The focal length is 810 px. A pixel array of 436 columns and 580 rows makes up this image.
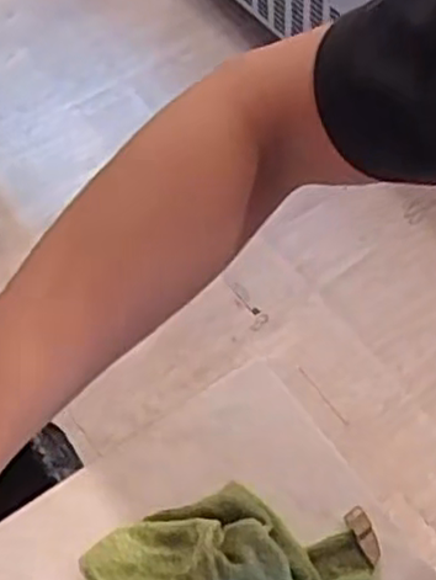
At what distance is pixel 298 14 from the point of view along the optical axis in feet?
6.45

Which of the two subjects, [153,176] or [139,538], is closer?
[153,176]

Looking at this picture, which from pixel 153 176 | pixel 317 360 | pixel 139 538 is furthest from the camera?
pixel 317 360

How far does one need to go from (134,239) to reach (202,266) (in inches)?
1.55

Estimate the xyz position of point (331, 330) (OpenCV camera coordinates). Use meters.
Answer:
(0.231, 0.082, 1.626)

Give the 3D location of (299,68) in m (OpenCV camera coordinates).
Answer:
(0.039, -0.105, 0.383)

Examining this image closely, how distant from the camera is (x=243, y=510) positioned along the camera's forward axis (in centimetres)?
54.1

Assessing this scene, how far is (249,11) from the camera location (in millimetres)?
2114

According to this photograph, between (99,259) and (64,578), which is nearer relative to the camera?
(99,259)

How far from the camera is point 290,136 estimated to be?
387 millimetres

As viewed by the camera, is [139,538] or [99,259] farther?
[139,538]

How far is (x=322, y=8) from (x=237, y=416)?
140.4 centimetres

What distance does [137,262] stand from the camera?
40.0 cm

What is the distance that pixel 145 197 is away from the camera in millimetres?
389

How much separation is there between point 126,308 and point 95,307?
15 mm

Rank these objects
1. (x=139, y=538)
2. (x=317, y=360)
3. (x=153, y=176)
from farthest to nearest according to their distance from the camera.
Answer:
(x=317, y=360), (x=139, y=538), (x=153, y=176)

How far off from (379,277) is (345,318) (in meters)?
0.12

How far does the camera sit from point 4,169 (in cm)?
197.2

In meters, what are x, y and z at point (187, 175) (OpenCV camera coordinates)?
(-0.014, -0.054, 0.385)

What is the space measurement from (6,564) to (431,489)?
1033mm

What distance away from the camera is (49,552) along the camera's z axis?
0.57m

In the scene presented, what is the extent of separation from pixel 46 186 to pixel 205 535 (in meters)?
1.60

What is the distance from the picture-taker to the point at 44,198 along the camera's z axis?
2.00 meters
